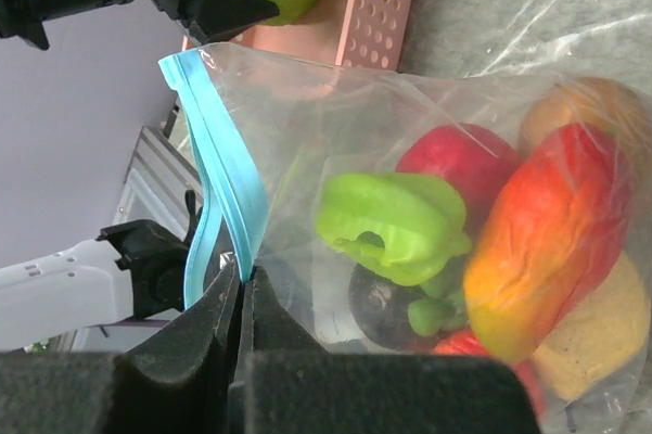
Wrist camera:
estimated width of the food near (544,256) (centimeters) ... 6
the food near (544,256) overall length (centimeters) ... 11
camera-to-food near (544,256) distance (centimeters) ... 21
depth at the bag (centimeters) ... 21
